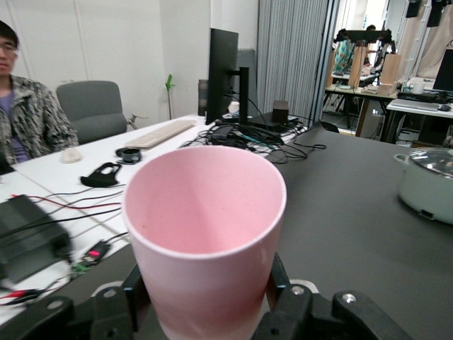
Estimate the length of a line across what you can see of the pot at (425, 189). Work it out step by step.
True size ≈ 19.6 cm
Opposite edges: (423, 148), (423, 216)
Apparent size = 216 - 148 = 68 px
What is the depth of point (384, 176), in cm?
95.9
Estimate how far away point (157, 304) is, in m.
0.116
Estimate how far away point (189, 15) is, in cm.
232.8
